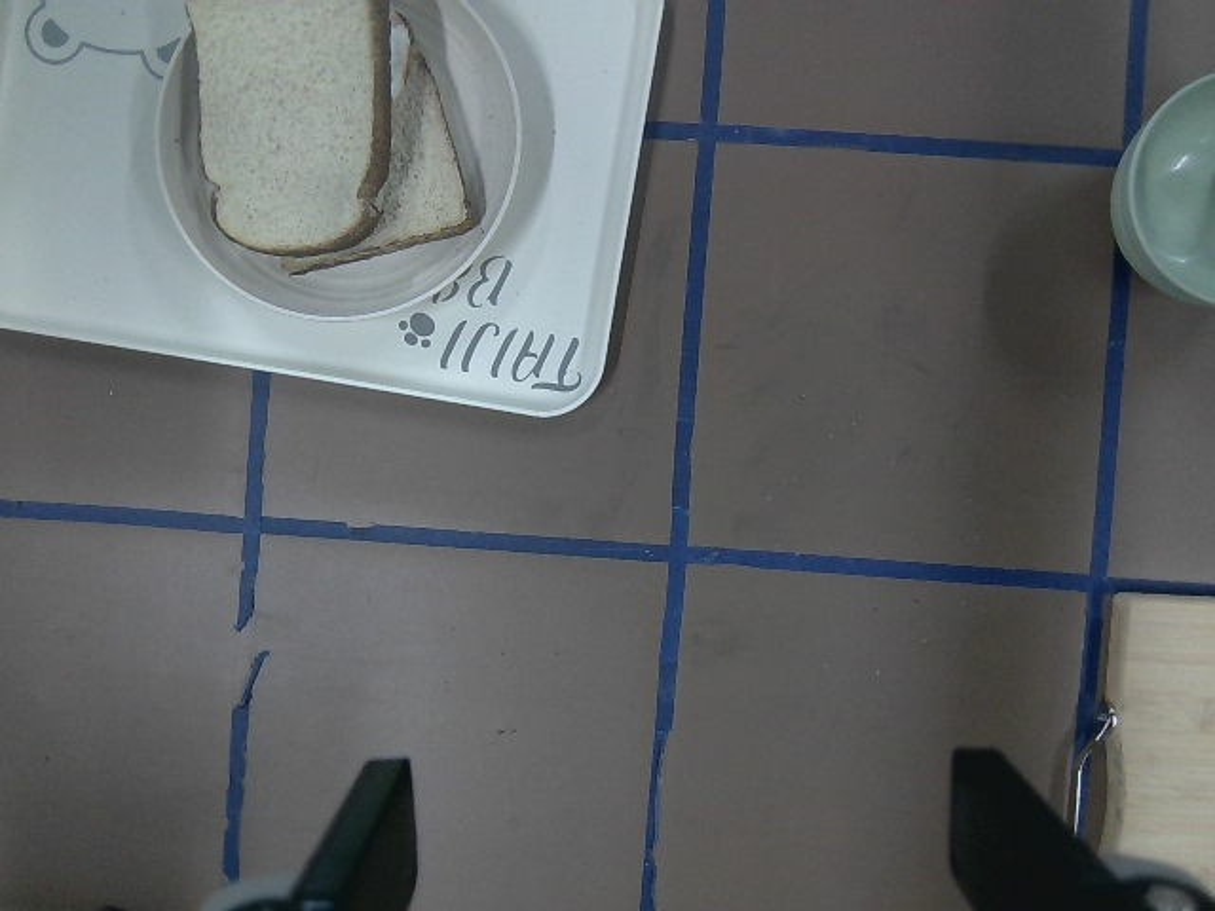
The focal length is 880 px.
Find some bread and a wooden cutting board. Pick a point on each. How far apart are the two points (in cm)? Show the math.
Bread: at (293, 71), depth ≈ 45.4 cm
Wooden cutting board: at (1162, 636), depth ≈ 48.2 cm
Offset across the image ≈ 55.6 cm
Depth offset = 48.2 - 45.4 = 2.8 cm
Straight-line distance = sqrt(offset across the image^2 + depth offset^2) = sqrt(55.6^2 + 2.8^2) = 55.7 cm
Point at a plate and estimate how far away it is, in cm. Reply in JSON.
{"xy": [469, 67], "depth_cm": 50.0}
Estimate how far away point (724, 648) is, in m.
0.503
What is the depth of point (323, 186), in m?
0.457
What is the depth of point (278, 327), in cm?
50.4
